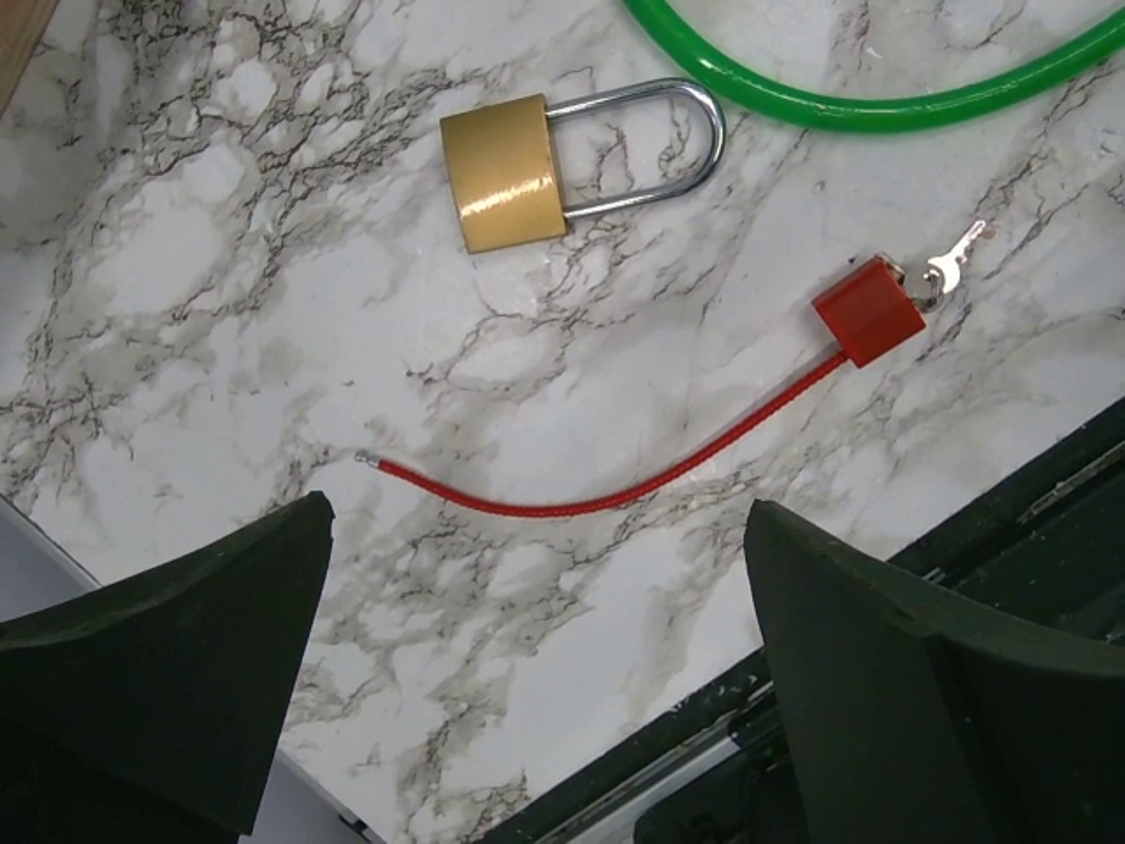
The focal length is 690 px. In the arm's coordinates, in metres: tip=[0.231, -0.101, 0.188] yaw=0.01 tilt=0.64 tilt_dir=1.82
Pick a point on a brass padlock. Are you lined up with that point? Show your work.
Brass padlock: at (505, 185)
Going straight down, the gripper lands at: (622, 374)
Gap right in the picture ≈ -0.047 m
Gap up in the picture ≈ 0.081 m
Picture right, in the arm's axes = (cos(yaw), sin(yaw)) = (cos(0.01), sin(0.01)) = (1.000, 0.010)
Picture up, in the arm's axes = (-sin(yaw), cos(yaw)) = (-0.010, 1.000)
Move = gap right × picture right + gap up × picture up = -0.047 × (1.000, 0.010) + 0.081 × (-0.010, 1.000) = (-0.048, 0.081) m
New position = tip + move = (0.231, -0.101) + (-0.048, 0.081) = (0.183, -0.020) m
Distance to move = √((-0.048)² + 0.081²) = 0.094 m
Lined up (within 0.02 m)? 0.094 ≥ 0.02, so no
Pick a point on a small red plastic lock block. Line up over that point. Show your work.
Small red plastic lock block: at (869, 312)
Going straight down, the gripper lands at: (622, 374)
Gap right in the picture ≈ 0.100 m
Gap up in the picture ≈ 0.031 m
Picture right, in the arm's axes = (cos(yaw), sin(yaw)) = (cos(0.01), sin(0.01)) = (1.000, 0.010)
Picture up, in the arm's axes = (-sin(yaw), cos(yaw)) = (-0.010, 1.000)
Move = gap right × picture right + gap up × picture up = 0.100 × (1.000, 0.010) + 0.031 × (-0.010, 1.000) = (0.100, 0.032) m
New position = tip + move = (0.231, -0.101) + (0.100, 0.032) = (0.331, -0.069) m
Distance to move = √(0.100² + 0.032²) = 0.105 m
Lined up to begin with (within 0.02 m)? 0.105 ≥ 0.02, so no
